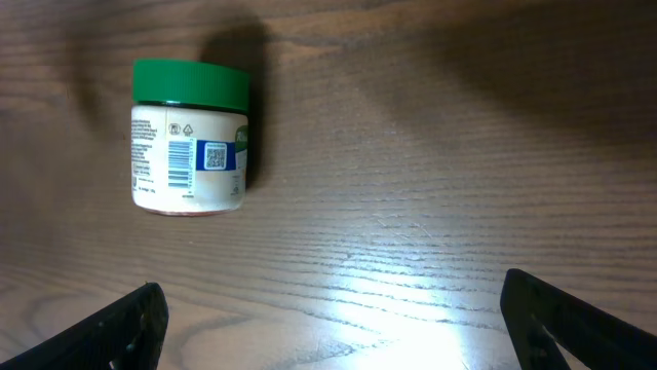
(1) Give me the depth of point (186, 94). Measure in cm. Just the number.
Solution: 17.5
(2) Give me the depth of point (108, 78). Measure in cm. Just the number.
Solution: 27.4
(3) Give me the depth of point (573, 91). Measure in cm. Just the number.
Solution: 16.3
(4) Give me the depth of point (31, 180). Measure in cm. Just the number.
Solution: 32.7
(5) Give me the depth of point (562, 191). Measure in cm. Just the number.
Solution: 16.9
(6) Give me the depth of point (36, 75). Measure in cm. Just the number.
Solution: 30.7
